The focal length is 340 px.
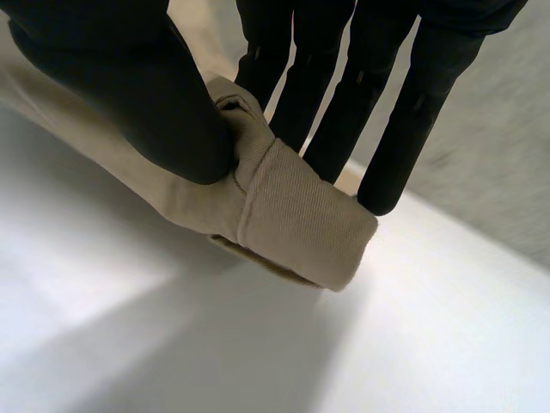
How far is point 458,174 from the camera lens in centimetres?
53.2

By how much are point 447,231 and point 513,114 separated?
19.3 centimetres

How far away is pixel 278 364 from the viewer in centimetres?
25.1

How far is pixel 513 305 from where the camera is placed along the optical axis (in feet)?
1.38

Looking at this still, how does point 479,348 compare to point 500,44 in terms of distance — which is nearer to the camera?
point 479,348

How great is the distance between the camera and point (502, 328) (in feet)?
1.23

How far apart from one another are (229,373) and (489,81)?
1.717ft

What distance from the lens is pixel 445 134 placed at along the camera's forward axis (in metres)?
0.53

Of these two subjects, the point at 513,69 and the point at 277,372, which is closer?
the point at 277,372

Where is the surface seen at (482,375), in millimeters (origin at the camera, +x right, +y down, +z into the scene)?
(195, 159, 310)

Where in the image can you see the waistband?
(292, 216)

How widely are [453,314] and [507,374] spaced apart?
6.8cm

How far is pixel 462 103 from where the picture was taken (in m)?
0.51

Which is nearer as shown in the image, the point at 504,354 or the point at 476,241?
the point at 504,354

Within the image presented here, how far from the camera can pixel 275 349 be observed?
0.851 feet

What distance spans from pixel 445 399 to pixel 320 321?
0.386 ft

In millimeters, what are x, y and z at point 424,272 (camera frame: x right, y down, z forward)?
(184, 83, 408)

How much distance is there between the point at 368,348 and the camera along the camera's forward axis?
29.1 centimetres
